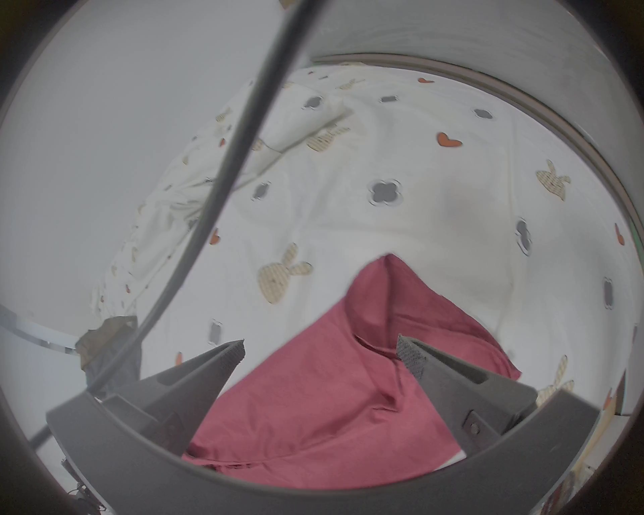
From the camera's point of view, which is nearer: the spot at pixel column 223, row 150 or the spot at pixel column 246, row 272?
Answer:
The spot at pixel column 246, row 272.
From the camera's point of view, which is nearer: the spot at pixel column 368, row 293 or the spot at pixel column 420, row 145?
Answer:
The spot at pixel column 368, row 293.
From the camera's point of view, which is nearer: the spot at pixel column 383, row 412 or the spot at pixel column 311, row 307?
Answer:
The spot at pixel column 383, row 412.
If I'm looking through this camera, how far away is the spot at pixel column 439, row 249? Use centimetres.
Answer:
Roughly 16.5 centimetres.
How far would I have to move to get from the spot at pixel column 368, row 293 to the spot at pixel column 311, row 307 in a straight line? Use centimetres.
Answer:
Roughly 6.9 centimetres.
